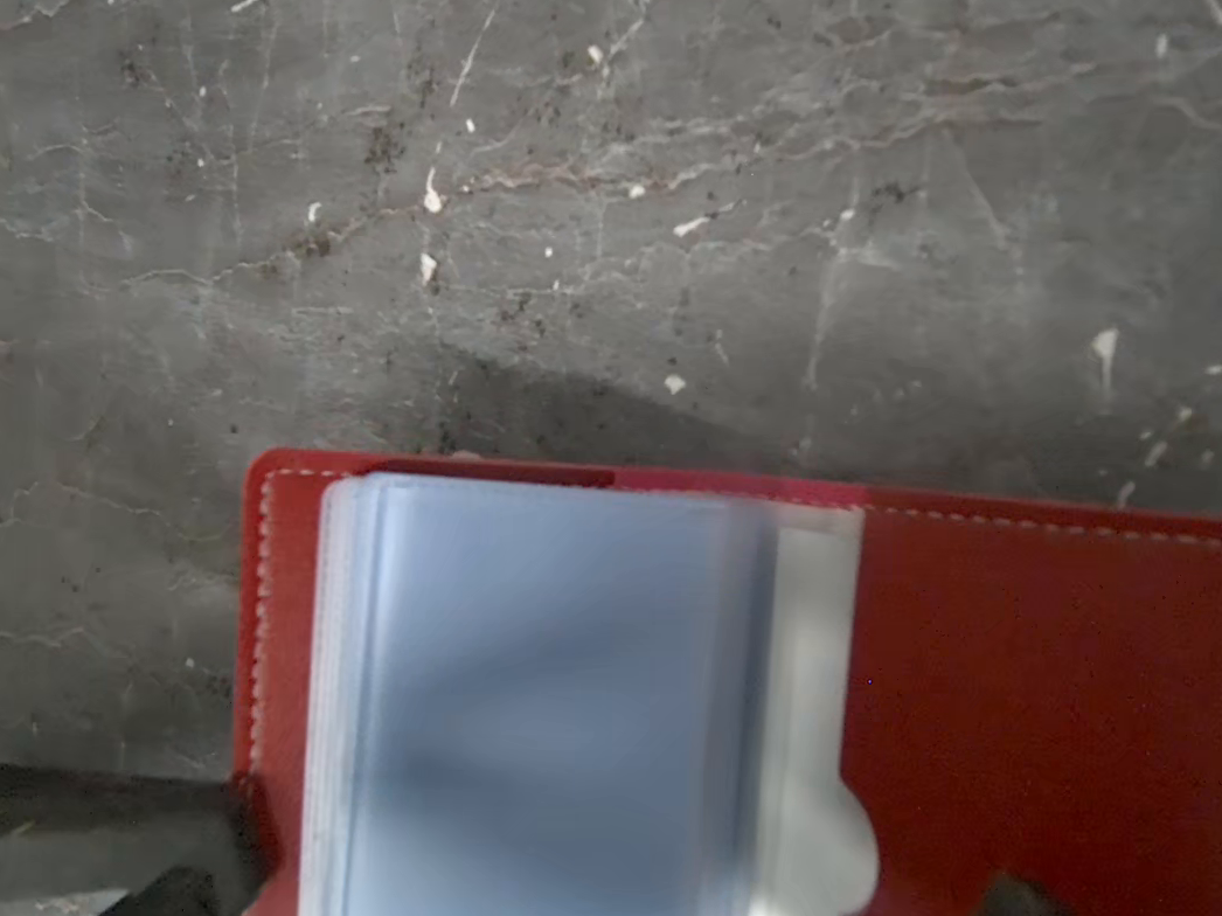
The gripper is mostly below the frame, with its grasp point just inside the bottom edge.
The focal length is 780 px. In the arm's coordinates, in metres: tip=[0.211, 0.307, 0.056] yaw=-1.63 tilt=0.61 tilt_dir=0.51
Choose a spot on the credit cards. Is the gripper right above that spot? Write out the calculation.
Credit cards: at (534, 812)
Spot straight below the gripper: (640, 841)
Error right in the image ≈ -0.014 m
Error up in the image ≈ 0.004 m
Image right, in the arm's axes = (cos(yaw), sin(yaw)) = (cos(-1.63), sin(-1.63)) = (-0.059, -0.998)
Image up, in the arm's axes = (-sin(yaw), cos(yaw)) = (0.998, -0.059)
Move = error right × image right + error up × image up = -0.014 × (-0.059, -0.998) + 0.004 × (0.998, -0.059) = (0.005, 0.014) m
Goal = tip + move = (0.211, 0.307) + (0.005, 0.014) = (0.216, 0.321) m
Length of the move = √(0.005² + 0.014²) = 0.015 m
Lined up (within 0.02 m)? 0.015 < 0.02, so yes
